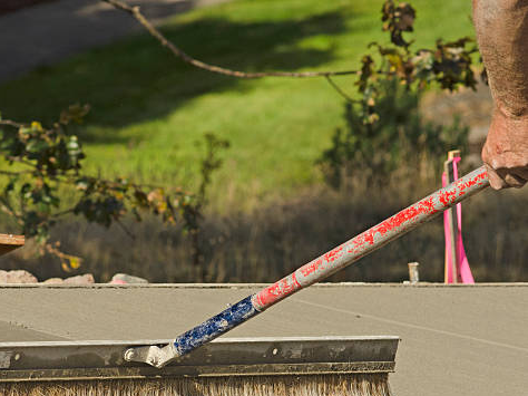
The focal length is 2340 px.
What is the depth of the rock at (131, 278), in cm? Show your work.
Edges: (109, 281), (148, 281)
Actual size: about 24.1 cm
Size in the image = 148 - 109 = 39 px
Distance = focal length * actual size / size in the image = 2340 * 24.1 / 39 = 1446.0 cm
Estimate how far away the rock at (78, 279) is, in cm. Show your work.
Edges: (62, 281), (94, 279)
Actual size: about 20.4 cm
Size in the image = sqrt((94 - 62)^2 + (281 - 279)^2) = 32 px
Distance = focal length * actual size / size in the image = 2340 * 20.4 / 32 = 1491.8 cm
